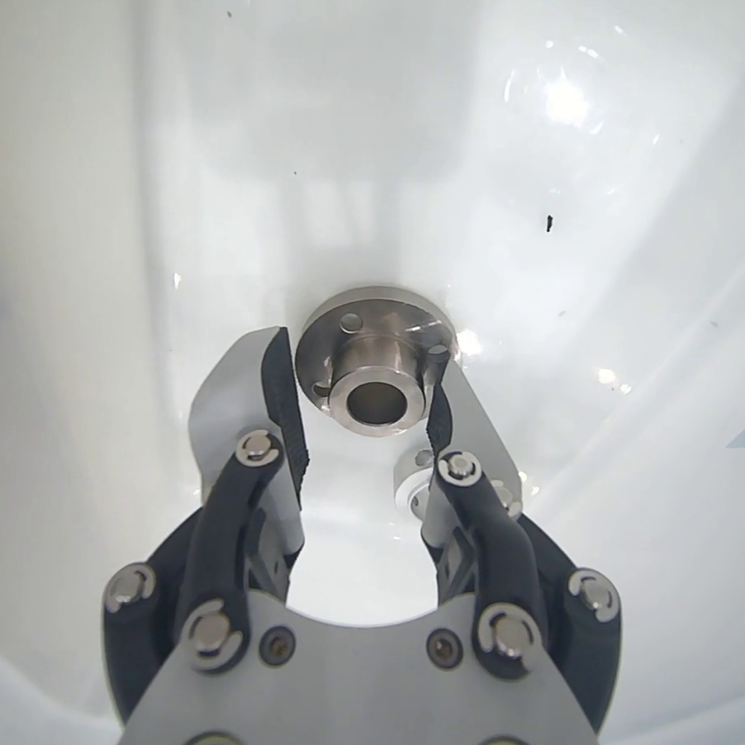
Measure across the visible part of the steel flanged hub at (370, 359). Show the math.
True size ~ 4.6 cm
Edge pixels: (341, 425), (402, 289)
Size in pixels = sqrt((402 - 341)**2 + (425 - 289)**2) = 149 px
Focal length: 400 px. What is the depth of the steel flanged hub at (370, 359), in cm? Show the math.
Depth = focal length * true size / size in pixels = 400 * 4.6 / 149 = 12.3 cm
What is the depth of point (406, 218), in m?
0.110
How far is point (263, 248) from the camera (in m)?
0.116
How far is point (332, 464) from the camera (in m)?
0.176
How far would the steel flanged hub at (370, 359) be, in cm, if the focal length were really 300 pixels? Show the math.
Depth = focal length * true size / size in pixels = 300 * 4.6 / 149 = 9.3 cm
